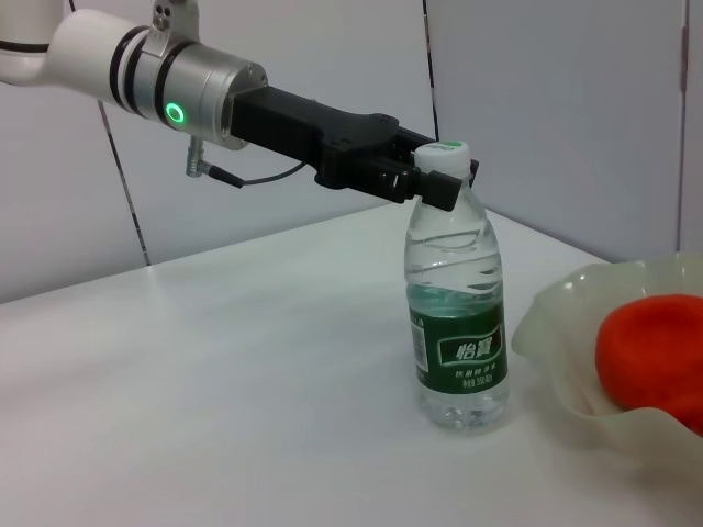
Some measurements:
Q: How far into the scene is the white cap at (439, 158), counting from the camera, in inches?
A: 14.2 inches.
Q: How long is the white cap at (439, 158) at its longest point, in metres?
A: 0.030 metres.
